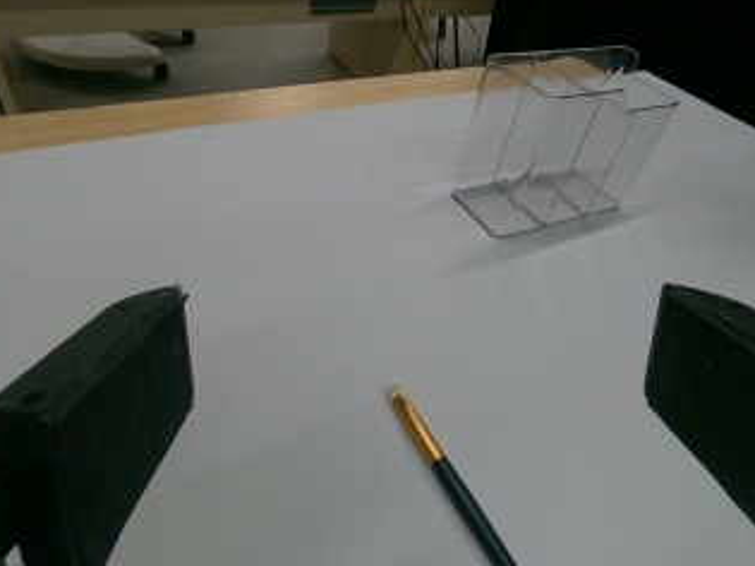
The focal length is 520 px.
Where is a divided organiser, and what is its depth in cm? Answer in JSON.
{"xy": [571, 118], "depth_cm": 29.7}
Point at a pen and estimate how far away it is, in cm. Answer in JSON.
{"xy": [451, 480], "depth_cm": 21.6}
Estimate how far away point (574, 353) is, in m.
0.282
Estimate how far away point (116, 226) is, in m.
0.313
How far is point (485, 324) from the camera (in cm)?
29.0
